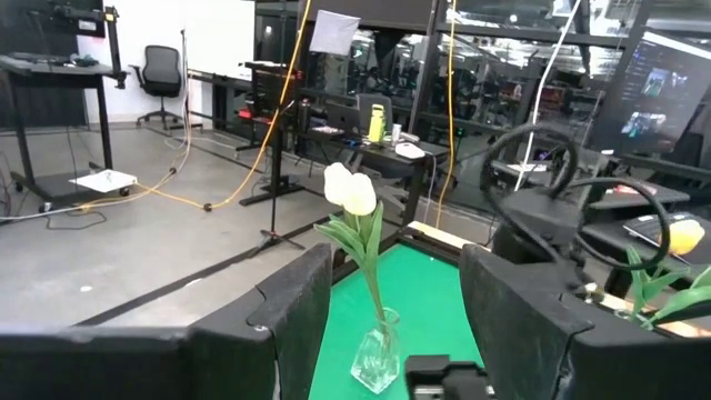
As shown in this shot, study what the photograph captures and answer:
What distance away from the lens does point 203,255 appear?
2396 mm

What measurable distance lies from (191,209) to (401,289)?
266.6 cm

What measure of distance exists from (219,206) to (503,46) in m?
2.99

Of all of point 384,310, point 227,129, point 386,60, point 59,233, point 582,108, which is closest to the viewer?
point 384,310

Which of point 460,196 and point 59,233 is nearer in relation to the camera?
point 59,233

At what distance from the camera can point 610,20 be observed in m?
2.95

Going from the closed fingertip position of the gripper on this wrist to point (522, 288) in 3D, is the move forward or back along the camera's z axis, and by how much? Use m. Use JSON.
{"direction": "back", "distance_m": 0.030}

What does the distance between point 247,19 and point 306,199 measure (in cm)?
224.0

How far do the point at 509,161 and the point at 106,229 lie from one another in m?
2.63

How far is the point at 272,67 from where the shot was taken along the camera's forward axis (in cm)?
250.2

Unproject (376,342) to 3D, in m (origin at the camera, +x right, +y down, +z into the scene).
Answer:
(0.024, 0.194, 0.503)

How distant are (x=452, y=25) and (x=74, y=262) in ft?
11.69

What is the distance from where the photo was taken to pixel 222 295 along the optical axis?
80.94 inches

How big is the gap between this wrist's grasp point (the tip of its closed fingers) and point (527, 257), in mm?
224

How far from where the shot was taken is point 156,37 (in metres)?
4.43

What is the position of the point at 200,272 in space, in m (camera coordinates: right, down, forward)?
(-0.974, 0.424, 2.205)

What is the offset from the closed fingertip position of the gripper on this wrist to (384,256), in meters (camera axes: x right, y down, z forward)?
(0.053, 0.108, 0.769)

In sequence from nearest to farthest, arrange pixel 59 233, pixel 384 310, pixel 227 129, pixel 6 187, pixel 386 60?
pixel 384 310 < pixel 59 233 < pixel 6 187 < pixel 386 60 < pixel 227 129

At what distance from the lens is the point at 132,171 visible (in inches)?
138.84

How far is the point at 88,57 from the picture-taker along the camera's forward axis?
257.6 cm

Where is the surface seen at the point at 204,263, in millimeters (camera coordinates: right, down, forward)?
(-989, 385, 2303)

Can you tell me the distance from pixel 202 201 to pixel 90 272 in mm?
1135

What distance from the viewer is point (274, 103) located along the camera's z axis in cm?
255.6

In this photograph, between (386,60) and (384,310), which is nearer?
(384,310)

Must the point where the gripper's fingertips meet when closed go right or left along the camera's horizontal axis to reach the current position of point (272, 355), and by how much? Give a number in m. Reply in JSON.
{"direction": "left", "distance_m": 0.025}

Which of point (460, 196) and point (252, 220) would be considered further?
point (460, 196)

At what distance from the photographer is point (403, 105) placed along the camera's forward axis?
3781mm
